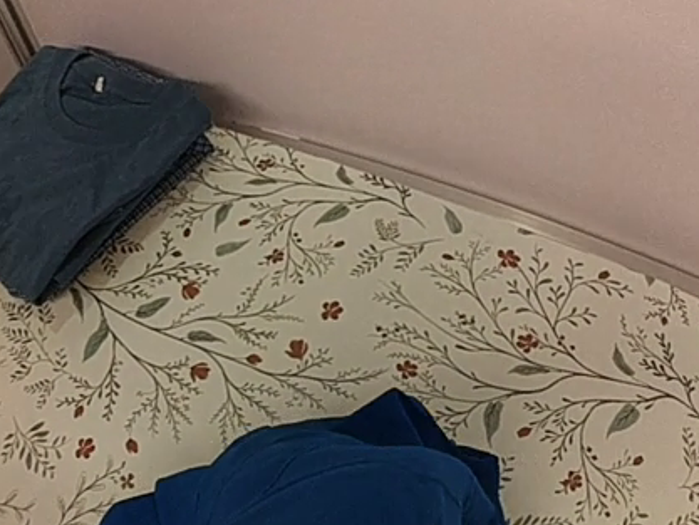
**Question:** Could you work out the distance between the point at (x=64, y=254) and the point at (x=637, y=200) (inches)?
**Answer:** 17.7 inches

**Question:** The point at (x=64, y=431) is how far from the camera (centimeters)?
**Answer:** 38.1 centimeters

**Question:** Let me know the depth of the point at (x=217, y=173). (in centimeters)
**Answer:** 52.6 centimeters

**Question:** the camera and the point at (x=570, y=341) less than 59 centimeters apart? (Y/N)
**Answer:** Y

